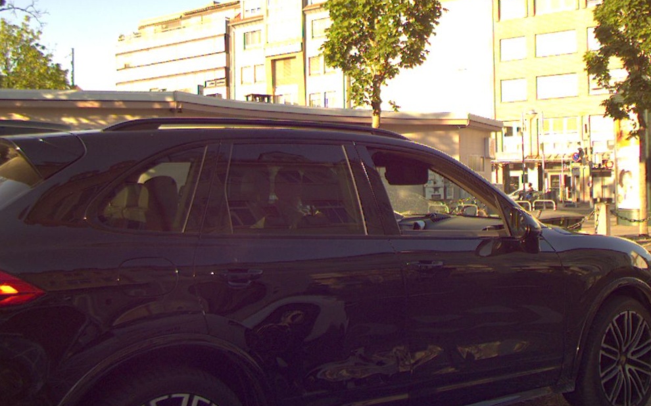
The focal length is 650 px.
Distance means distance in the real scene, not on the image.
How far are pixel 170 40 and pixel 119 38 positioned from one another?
27.6ft

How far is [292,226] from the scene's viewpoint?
294cm

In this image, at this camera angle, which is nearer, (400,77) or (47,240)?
(47,240)

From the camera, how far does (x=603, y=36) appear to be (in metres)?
17.1

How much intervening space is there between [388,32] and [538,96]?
1590 inches

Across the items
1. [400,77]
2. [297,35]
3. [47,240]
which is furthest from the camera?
[297,35]

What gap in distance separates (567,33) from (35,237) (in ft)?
168

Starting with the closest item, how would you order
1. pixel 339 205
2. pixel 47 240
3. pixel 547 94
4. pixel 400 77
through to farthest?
pixel 47 240 → pixel 339 205 → pixel 547 94 → pixel 400 77

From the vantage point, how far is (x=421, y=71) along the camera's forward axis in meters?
54.4

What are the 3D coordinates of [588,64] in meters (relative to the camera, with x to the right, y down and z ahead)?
(7.41, -3.77, 18.15)

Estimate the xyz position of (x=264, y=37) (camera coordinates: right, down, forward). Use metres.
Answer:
(-5.90, -15.43, 61.90)

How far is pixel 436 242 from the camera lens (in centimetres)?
338

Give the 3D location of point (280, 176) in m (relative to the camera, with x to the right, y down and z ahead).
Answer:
(-0.21, -0.12, 2.94)

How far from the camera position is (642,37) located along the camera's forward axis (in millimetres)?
16317

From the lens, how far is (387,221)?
4.03 m

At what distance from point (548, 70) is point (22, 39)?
36356 millimetres

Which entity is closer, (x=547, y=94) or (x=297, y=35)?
(x=547, y=94)

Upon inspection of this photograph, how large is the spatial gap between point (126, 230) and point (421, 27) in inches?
412

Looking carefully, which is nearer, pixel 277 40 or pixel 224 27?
pixel 277 40

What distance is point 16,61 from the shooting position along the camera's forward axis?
102ft

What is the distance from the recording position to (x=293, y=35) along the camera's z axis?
196 ft

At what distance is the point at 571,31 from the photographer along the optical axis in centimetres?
4781

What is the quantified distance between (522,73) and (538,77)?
130 cm
